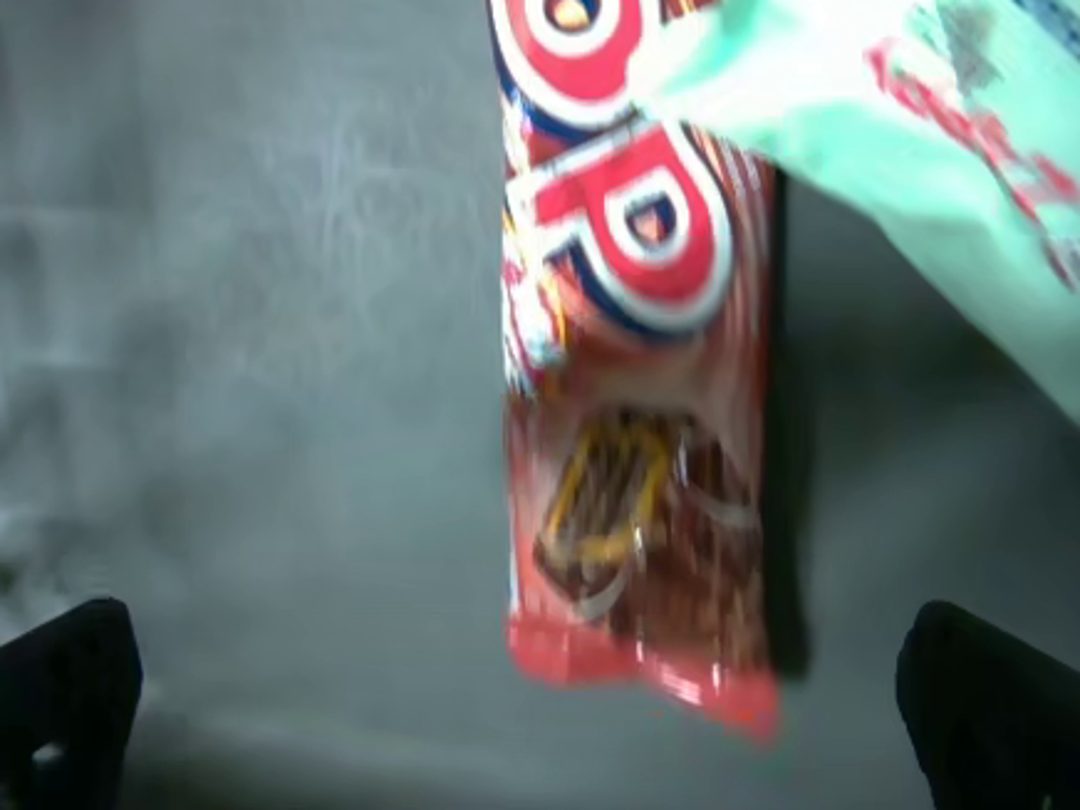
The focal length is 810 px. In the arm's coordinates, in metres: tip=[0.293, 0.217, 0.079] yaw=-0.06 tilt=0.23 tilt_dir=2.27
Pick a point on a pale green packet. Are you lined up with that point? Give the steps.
Pale green packet: pixel (1053, 142)
Going straight down, the gripper lands at: (547, 490)
Offset right in the picture ≈ 0.063 m
Offset up in the picture ≈ 0.059 m
Picture right, in the arm's axes = (cos(yaw), sin(yaw)) = (cos(-0.06), sin(-0.06)) = (0.998, -0.060)
Picture up, in the arm's axes = (-sin(yaw), cos(yaw)) = (0.060, 0.998)
Move = offset right * picture right + offset up * picture up = 0.063 * (0.998, -0.060) + 0.059 * (0.060, 0.998) = (0.066, 0.055) m
New position = tip + move = (0.293, 0.217) + (0.066, 0.055) = (0.359, 0.272) m
Length of the move = sqrt(0.066^2 + 0.055^2) = 0.086 m
Lined up (within 0.02 m)? 0.086 >= 0.02, so no
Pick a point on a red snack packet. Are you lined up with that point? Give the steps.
Red snack packet: pixel (642, 365)
Going straight down, the gripper lands at: (547, 490)
Offset right in the picture ≈ 0.015 m
Offset up in the picture ≈ 0.024 m
Picture right, in the arm's axes = (cos(yaw), sin(yaw)) = (cos(-0.06), sin(-0.06)) = (0.998, -0.060)
Picture up, in the arm's axes = (-sin(yaw), cos(yaw)) = (0.060, 0.998)
Move = offset right * picture right + offset up * picture up = 0.015 * (0.998, -0.060) + 0.024 * (0.060, 0.998) = (0.016, 0.023) m
New position = tip + move = (0.293, 0.217) + (0.016, 0.023) = (0.309, 0.240) m
Length of the move = sqrt(0.016^2 + 0.023^2) = 0.028 m
Lined up (within 0.02 m)? 0.028 >= 0.02, so no
